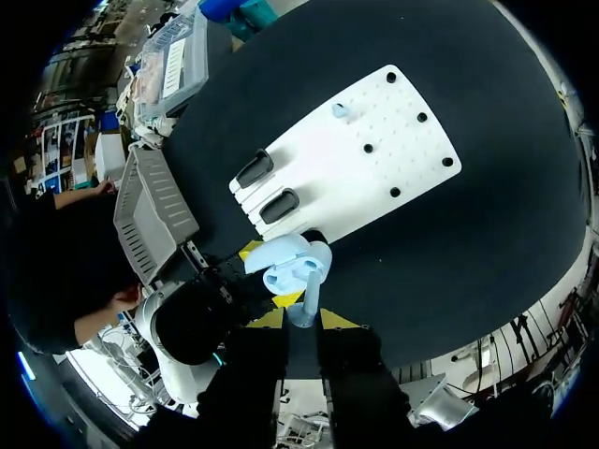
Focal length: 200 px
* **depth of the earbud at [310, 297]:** 10.4 cm.
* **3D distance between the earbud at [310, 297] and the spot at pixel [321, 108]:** 21.7 cm.
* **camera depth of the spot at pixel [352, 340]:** 7.9 cm.
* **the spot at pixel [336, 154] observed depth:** 22.4 cm.
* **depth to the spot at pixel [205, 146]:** 28.9 cm.
